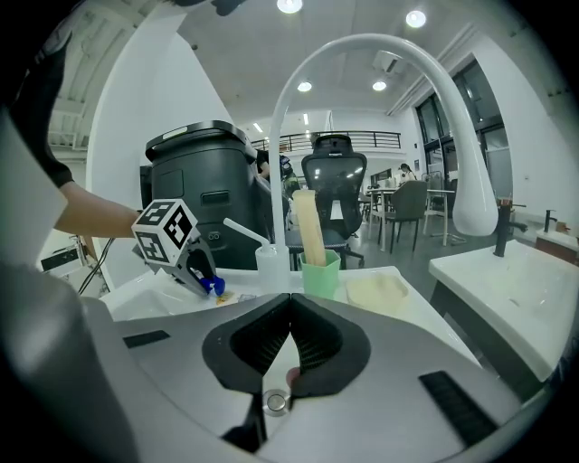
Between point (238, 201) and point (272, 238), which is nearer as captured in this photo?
point (238, 201)

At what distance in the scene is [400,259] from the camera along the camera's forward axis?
123.7 centimetres

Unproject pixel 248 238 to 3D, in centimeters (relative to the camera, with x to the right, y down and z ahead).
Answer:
(-19.1, 5.1, 60.0)

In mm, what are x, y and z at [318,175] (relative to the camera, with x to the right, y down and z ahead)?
(224, -406, 1031)

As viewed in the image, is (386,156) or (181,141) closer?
(181,141)

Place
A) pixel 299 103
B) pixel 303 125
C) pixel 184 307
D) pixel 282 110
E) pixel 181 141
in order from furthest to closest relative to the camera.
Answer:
pixel 303 125
pixel 299 103
pixel 181 141
pixel 184 307
pixel 282 110

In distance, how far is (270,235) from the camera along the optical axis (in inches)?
29.11

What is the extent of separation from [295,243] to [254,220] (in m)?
0.26

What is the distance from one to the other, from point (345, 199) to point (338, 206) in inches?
3.09

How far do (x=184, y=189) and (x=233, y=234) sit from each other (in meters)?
0.30

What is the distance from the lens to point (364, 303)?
7.84 inches

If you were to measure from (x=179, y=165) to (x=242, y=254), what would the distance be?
49.6cm

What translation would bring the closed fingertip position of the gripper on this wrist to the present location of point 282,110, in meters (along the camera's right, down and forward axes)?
(-0.003, -0.203, 0.038)

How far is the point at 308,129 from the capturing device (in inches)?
200.91

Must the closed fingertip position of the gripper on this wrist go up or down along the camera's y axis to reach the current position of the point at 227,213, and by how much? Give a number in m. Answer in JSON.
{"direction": "up", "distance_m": 0.109}

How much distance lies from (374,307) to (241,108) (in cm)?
669.8

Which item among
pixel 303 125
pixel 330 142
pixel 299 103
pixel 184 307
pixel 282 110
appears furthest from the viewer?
pixel 303 125

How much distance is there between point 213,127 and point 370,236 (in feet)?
7.49

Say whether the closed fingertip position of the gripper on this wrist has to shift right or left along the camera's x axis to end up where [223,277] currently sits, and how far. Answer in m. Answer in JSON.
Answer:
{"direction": "left", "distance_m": 0.160}

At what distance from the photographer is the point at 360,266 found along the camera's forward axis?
1241 mm

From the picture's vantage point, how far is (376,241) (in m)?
1.79

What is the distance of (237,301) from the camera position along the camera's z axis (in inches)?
9.86

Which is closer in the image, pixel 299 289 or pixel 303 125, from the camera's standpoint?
pixel 299 289

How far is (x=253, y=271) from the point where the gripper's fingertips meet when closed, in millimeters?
227

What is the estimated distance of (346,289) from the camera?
0.773 ft

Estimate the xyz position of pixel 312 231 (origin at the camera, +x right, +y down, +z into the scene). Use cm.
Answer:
(3.7, 0.7, 23.0)

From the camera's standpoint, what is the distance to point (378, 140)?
178.56 inches
